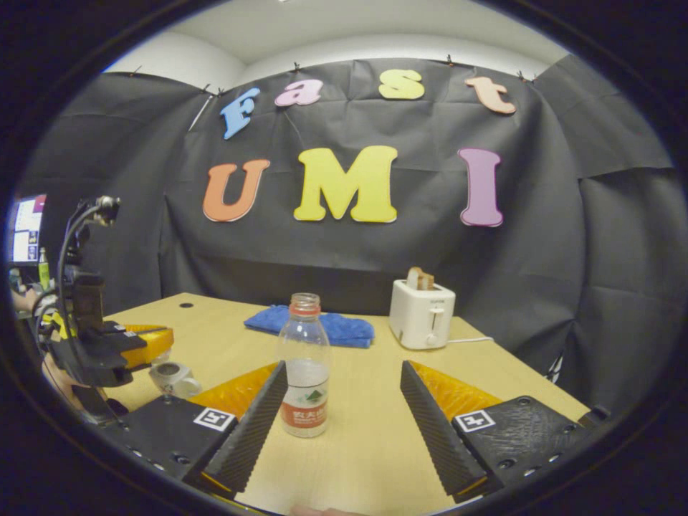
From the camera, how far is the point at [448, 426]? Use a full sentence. The camera is separated from the point at [448, 426] by 5.9 centimetres.
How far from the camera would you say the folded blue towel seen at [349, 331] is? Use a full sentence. From the lens, the folded blue towel seen at [349, 331] is about 57.2 centimetres away.
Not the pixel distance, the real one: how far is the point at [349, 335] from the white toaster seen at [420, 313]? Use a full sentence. Measured point to point, the point at [349, 335] and the white toaster seen at [420, 313] are 18.9 centimetres apart.
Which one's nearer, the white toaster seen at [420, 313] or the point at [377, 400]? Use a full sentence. Of the white toaster seen at [420, 313] and the point at [377, 400], the shallower in depth is the point at [377, 400].
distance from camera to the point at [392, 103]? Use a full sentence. The distance between the lens and the point at [392, 103] is 74.6 centimetres.
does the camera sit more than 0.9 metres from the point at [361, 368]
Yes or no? no
